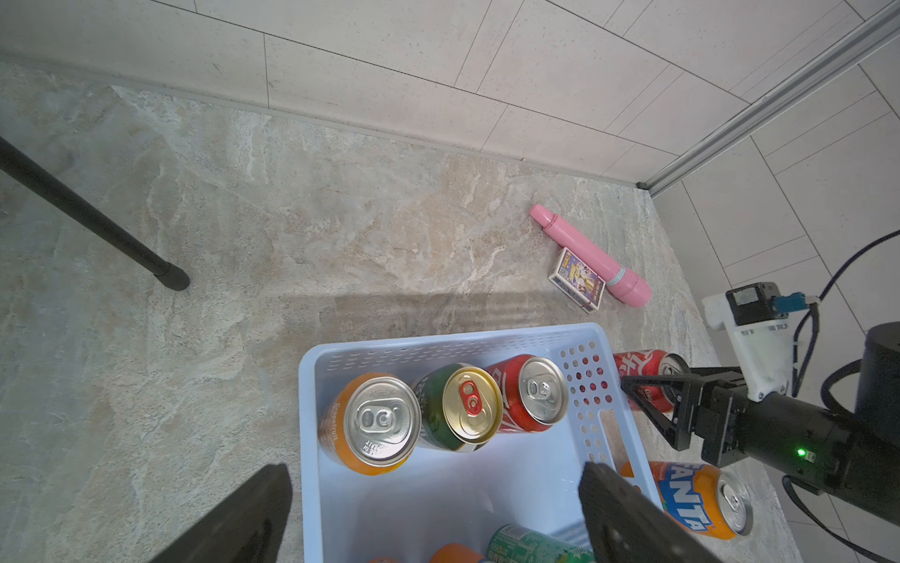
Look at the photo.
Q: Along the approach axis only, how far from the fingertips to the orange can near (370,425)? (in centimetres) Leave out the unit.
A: 8.5
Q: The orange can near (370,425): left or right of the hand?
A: left
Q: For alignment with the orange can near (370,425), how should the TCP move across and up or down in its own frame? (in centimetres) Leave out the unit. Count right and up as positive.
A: (-4.3, -7.5)
